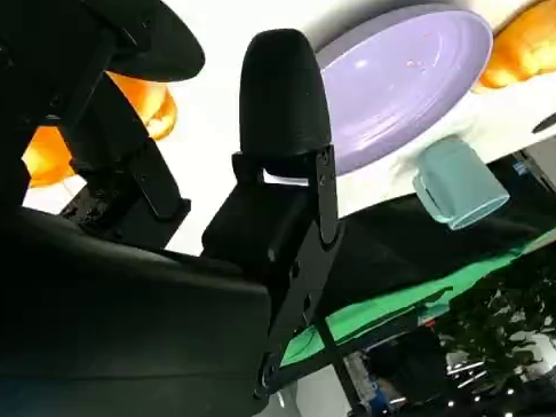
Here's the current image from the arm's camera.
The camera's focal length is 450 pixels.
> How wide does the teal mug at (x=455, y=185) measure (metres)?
0.088 metres.
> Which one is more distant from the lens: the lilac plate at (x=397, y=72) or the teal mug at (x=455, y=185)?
The teal mug.
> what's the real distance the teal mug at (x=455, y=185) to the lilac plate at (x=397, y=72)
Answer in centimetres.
21.8 centimetres.
